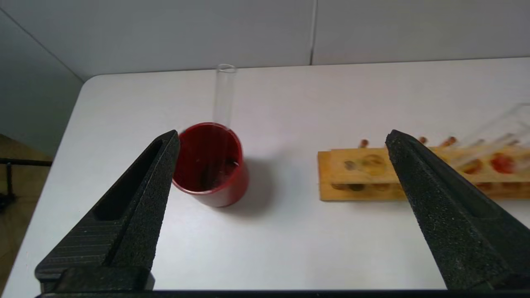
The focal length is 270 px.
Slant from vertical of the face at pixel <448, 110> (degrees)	90
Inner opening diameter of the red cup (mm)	76
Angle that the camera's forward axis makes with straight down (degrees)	25
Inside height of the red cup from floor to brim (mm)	93
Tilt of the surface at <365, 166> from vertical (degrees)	86
